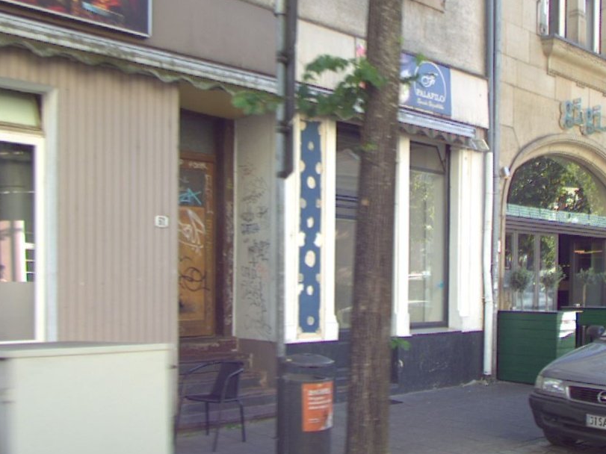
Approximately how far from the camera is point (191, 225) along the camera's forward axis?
28.8 ft

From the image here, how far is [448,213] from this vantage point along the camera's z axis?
10650mm

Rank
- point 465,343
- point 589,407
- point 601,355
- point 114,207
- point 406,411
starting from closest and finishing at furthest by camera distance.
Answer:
point 589,407, point 601,355, point 114,207, point 406,411, point 465,343

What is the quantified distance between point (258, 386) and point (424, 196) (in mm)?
4409

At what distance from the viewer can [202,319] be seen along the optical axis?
8.80 m

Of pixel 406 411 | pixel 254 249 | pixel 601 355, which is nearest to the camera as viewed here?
pixel 601 355

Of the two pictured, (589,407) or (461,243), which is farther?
(461,243)

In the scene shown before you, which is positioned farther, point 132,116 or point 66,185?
point 132,116

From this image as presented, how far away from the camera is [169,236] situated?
7.20 metres

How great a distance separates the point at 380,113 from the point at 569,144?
9.67 m

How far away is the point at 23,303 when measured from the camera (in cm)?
651

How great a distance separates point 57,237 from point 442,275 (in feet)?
19.7

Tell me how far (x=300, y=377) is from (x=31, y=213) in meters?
3.31

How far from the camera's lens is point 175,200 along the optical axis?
28.4 feet

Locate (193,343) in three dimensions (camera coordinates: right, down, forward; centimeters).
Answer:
(-125, 128, 833)

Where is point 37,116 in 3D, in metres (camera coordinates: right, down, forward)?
(-2.41, -0.96, 6.79)

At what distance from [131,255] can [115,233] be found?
25 cm

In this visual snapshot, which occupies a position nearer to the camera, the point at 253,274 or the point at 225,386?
the point at 225,386

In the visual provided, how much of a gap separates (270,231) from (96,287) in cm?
234

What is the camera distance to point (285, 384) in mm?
4823

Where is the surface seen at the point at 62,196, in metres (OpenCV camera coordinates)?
(-2.11, -0.25, 6.51)

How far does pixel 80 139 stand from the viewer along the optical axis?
6.65m

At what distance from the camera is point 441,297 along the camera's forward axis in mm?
10755
